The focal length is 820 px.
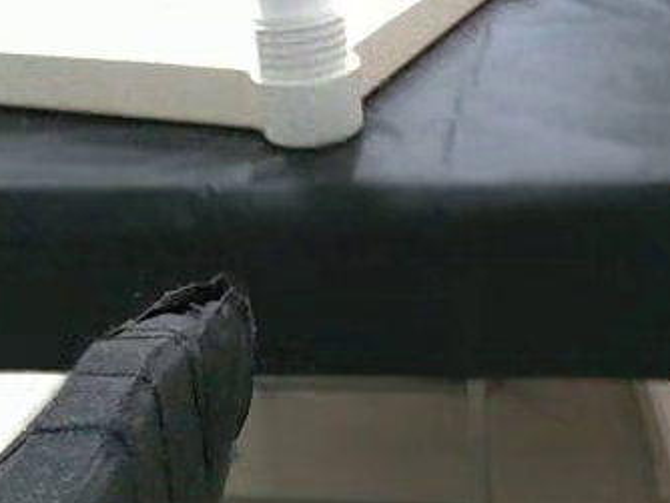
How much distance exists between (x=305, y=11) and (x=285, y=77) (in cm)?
3.3

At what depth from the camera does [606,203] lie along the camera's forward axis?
34.1 cm

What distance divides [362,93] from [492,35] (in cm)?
16.1

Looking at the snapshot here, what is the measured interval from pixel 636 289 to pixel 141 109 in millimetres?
275

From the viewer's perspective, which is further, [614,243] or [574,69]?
[574,69]

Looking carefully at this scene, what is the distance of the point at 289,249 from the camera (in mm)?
375

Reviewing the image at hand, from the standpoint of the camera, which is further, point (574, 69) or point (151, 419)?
point (574, 69)

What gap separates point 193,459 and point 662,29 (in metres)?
0.533

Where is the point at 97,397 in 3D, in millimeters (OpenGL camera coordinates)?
(-22, -14, -78)

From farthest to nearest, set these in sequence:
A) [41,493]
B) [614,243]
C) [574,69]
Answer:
1. [574,69]
2. [614,243]
3. [41,493]

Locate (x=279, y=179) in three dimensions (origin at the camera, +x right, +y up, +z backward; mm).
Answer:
(-25, 34, -377)

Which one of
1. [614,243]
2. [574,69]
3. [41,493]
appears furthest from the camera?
[574,69]

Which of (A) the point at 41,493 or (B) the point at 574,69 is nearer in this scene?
(A) the point at 41,493

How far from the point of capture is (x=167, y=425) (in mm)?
82

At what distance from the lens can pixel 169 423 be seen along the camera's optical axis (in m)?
0.082

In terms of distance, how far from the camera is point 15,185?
397 millimetres

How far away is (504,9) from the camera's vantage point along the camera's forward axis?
601 millimetres

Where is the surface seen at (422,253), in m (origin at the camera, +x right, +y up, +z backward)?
(0.040, -0.001, -0.363)

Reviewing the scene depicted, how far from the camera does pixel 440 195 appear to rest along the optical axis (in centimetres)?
35.5

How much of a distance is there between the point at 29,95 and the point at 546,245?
0.304 meters

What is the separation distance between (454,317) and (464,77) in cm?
17.0

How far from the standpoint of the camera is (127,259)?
39.1 cm

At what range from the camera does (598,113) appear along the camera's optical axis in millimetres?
408
